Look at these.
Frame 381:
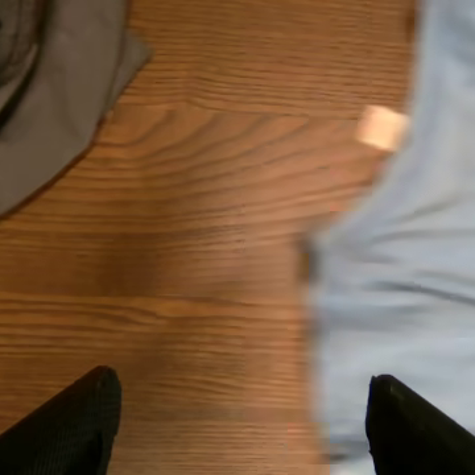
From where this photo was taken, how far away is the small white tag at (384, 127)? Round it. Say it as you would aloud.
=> Twenty-nine centimetres
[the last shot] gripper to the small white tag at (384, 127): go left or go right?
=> Right
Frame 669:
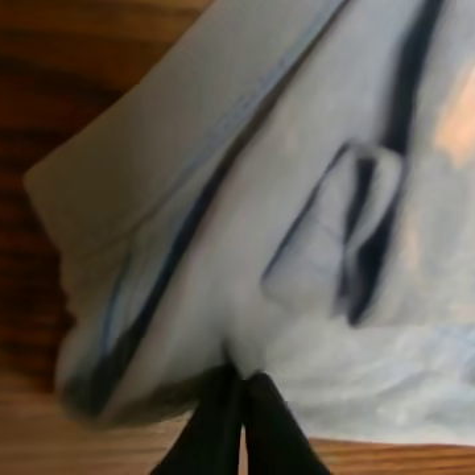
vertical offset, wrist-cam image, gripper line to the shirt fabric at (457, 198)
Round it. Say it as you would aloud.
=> Up by four centimetres
